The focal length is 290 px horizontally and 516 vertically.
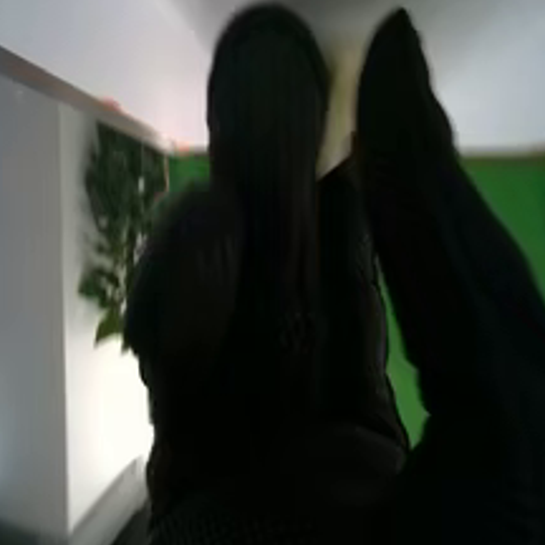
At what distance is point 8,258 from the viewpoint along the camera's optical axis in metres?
2.441

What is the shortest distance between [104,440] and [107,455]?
0.313 ft

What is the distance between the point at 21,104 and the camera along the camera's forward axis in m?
2.382

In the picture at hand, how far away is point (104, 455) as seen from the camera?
282.4 cm

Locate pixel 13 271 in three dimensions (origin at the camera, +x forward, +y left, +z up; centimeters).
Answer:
(244.3, 219.6, 0.6)

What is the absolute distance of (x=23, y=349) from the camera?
8.085 ft

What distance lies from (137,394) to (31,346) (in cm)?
103.6

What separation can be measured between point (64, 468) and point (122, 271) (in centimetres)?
105.3

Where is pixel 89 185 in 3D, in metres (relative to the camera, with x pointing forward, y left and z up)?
(2.642, 1.688, 0.453)

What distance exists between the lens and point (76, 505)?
2529 mm

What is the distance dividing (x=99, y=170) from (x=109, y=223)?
0.289 m

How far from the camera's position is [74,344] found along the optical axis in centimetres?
253.4

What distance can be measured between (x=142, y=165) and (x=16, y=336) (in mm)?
1336

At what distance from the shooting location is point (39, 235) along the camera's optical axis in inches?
95.34

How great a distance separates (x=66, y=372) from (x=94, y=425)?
42.8 cm

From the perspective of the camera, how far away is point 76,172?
8.361 ft

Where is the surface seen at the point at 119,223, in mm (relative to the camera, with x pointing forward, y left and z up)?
(2627, 1399, 254)

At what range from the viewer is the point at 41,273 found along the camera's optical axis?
243.3cm
